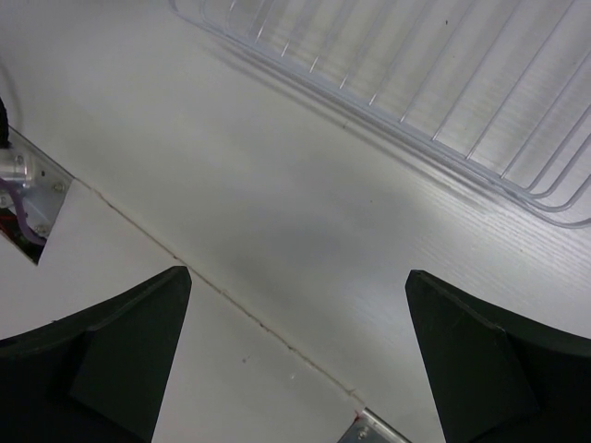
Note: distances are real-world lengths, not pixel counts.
Going straight from the spot at <560, 272> to the spot at <414, 213> covers 0.123 m.
The segment joining the spot at <145, 301> and the spot at <550, 245> has a length of 0.304 m.
Relative to the camera, the spot at <416, 240> sits at a depth of 0.317 m.
The actual distance between the spot at <416, 240> and the spot at <189, 376> is close to 0.277 m.
In camera coordinates, the spot at <560, 272> has a depth of 0.287 m.
Measured from the camera, the closer of the spot at <550, 245> and the spot at <30, 153> is the spot at <550, 245>.
From the viewpoint of this photo, the spot at <189, 376> is 0.391 m away.
Between the spot at <145, 301> and the spot at <414, 213>, the one more in the foreground is the spot at <145, 301>.
